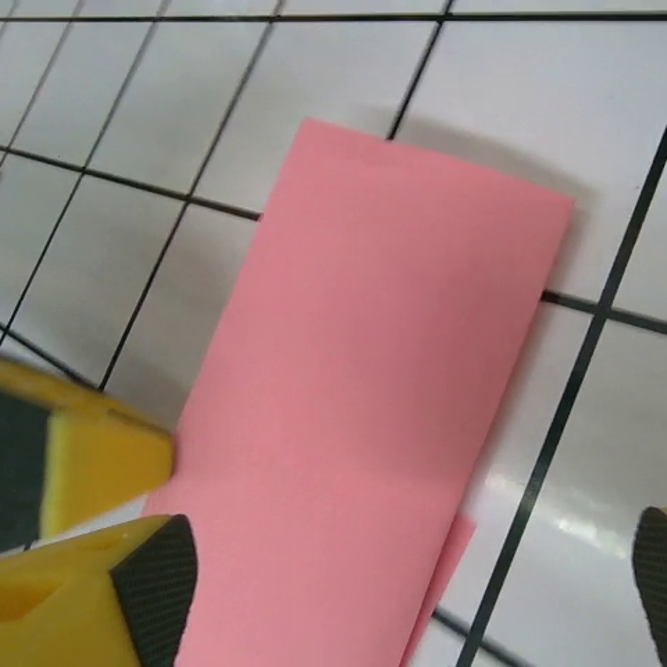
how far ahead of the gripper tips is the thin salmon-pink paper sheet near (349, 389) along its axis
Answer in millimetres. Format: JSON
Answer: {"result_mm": 80}
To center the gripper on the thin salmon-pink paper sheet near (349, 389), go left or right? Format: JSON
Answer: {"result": "left"}
